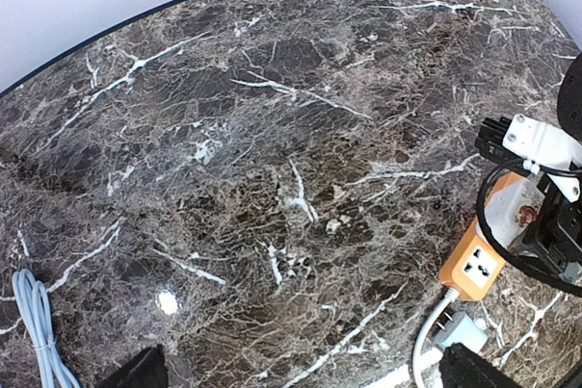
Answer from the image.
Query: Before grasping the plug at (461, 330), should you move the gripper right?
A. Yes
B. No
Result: A.
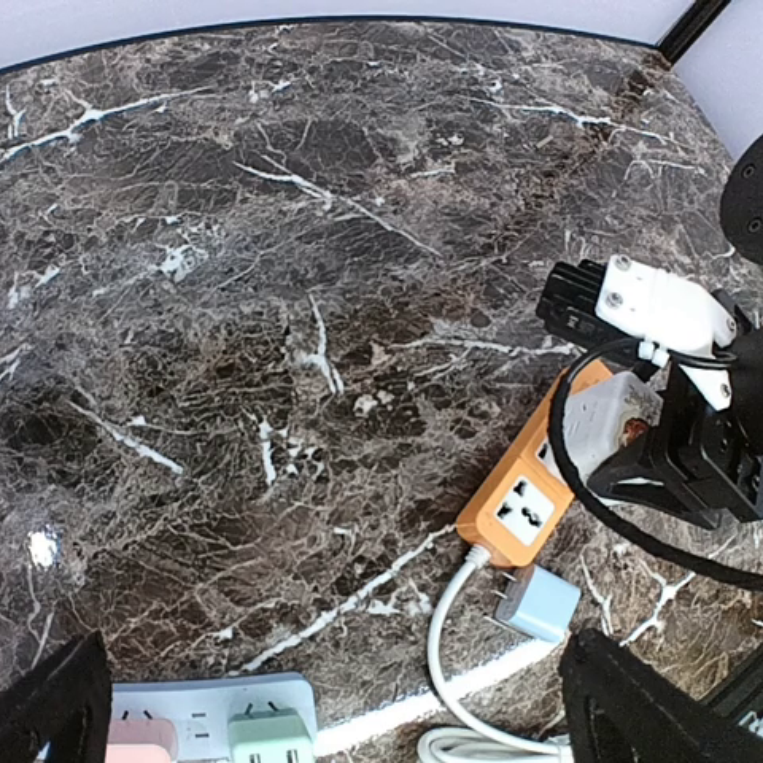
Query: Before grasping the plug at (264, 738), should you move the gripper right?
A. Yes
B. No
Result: B.
